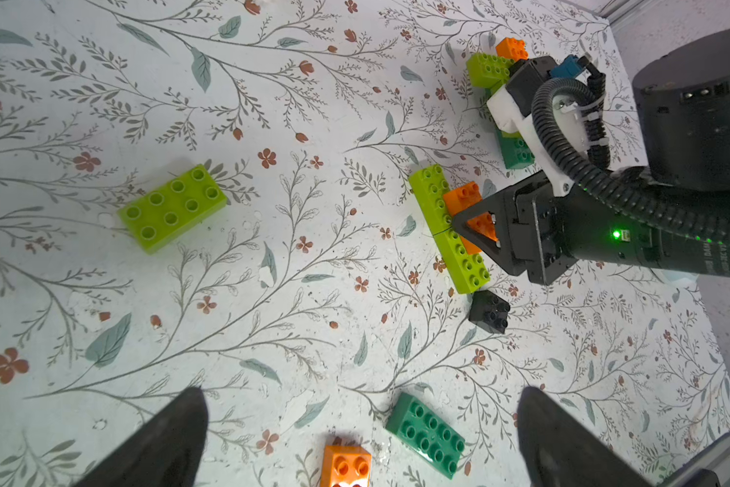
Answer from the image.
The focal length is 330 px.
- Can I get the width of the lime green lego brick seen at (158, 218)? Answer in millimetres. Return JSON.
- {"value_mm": 34}
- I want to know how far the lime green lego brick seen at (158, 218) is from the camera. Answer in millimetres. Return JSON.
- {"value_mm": 229}
